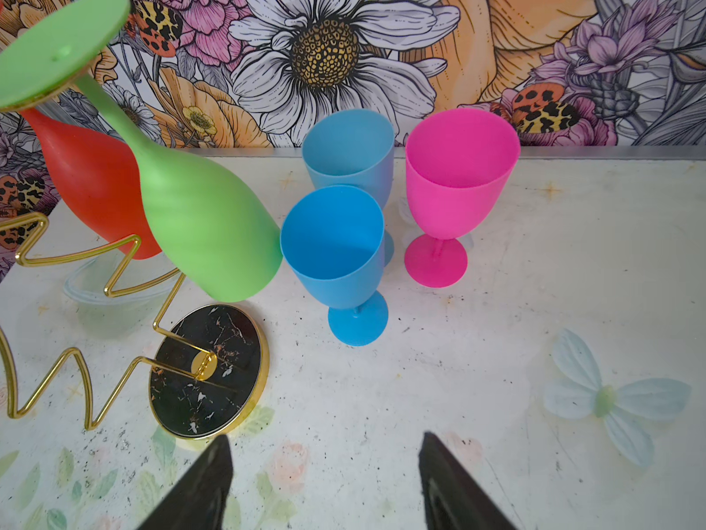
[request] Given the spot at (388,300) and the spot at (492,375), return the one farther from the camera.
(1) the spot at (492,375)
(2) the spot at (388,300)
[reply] 2
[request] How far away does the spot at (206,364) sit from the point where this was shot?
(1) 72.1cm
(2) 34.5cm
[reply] 2
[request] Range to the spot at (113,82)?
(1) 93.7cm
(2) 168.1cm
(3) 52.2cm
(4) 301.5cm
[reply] 3
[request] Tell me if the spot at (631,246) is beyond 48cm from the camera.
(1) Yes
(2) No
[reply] 2
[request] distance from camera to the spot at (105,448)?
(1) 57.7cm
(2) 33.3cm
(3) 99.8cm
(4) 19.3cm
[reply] 2
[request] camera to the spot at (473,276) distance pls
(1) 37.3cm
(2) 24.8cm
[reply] 1
